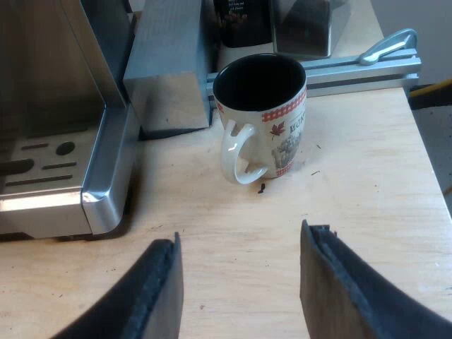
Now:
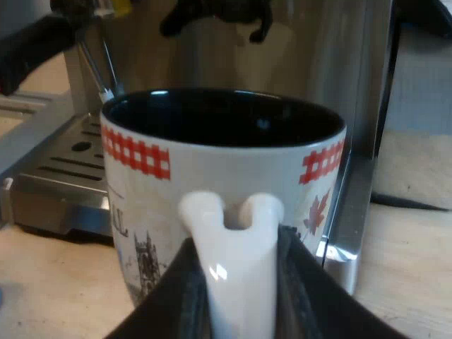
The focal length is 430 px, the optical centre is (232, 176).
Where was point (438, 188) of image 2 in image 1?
[187, 115]
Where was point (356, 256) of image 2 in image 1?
[108, 192]
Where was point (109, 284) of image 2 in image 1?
out of view
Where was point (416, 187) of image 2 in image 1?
[171, 118]
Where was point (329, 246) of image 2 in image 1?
[83, 193]
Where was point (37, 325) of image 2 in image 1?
out of view
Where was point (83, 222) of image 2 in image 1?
out of view
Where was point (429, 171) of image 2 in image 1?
[173, 104]
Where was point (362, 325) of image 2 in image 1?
on the gripper
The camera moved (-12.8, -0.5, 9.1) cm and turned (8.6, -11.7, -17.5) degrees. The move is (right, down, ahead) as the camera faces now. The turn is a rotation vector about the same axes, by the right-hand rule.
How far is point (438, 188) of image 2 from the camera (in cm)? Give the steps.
Same point in image 1: (187, 115)
Lens distortion: small
With the camera's turn undone = (187, 115) rotated by (-8.6, 11.7, 17.5) degrees = (284, 182)
Disparity in x = 284 - 438 = -154 px
Pixels from centre = 284 - 232 = 52 px
Depth = (focal length * move right - pixels from centre * move ahead) / disparity = (430 * (-12.8) - 52 * 9.1) / (-154) = (-5504 - 473.2) / (-154) = -5977.2 / (-154) = 38.8 cm
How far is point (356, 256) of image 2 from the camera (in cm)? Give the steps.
Same point in image 1: (108, 192)
Lens distortion: small
With the camera's turn undone = (108, 192) rotated by (-8.6, 11.7, 17.5) degrees = (188, 231)
Disparity in x = 188 - 356 = -168 px
Pixels from centre = 188 - 232 = -44 px
Depth = (focal length * move right - pixels from centre * move ahead) / disparity = (430 * (-12.8) - (-44) * 9.1) / (-168) = (-5504 - (-400.4)) / (-168) = -5103.6 / (-168) = 30.4 cm
